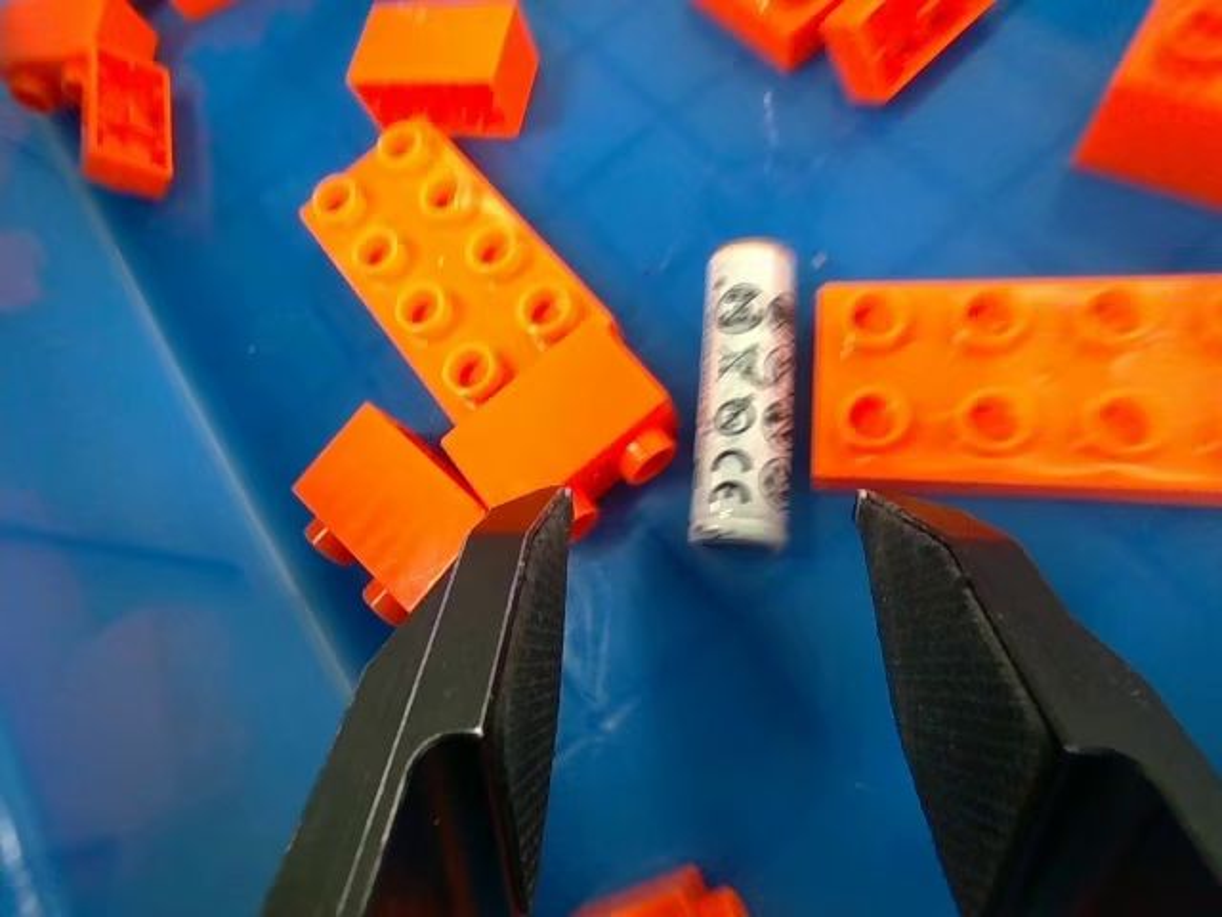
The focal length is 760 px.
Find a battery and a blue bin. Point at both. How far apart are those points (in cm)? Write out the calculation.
Battery: pixel (745, 419), depth: about 11.2 cm
Blue bin: pixel (188, 348), depth: about 15.3 cm
Offset in the image plane: about 10.8 cm
Depth offset = 15.3 - 11.2 = 4.1 cm
Distance = sqrt(offset in the image plane^2 + depth offset^2) = sqrt(10.8^2 + 4.1^2) = 11.6 cm
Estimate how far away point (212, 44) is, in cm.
18.3
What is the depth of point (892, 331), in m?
0.11
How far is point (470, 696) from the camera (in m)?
0.06
